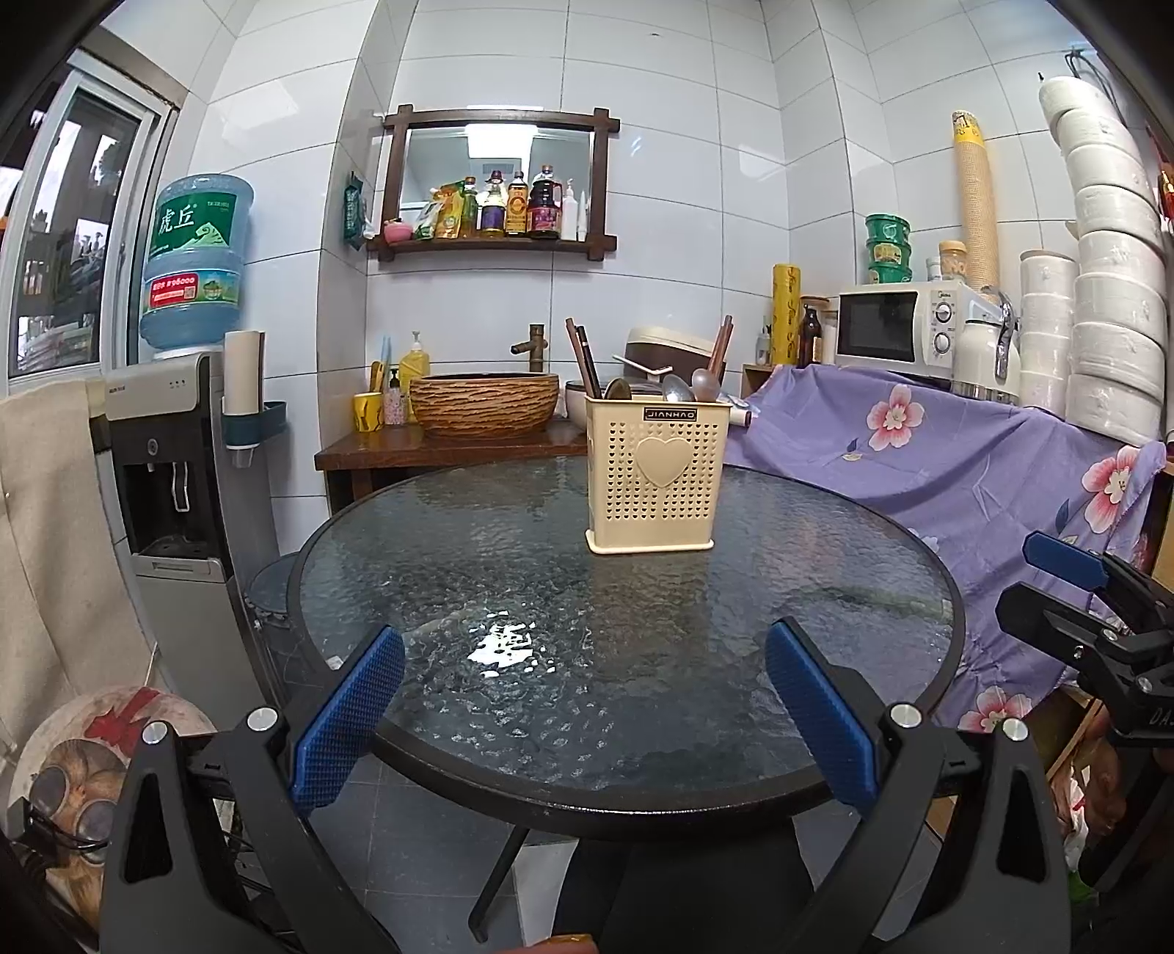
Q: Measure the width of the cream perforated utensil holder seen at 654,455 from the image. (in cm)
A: 13.7 cm.
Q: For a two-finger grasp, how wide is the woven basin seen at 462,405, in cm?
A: 14.1 cm.
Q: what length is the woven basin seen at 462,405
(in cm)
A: 35.0 cm.
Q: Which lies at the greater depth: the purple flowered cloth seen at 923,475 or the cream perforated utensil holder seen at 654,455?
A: The purple flowered cloth.
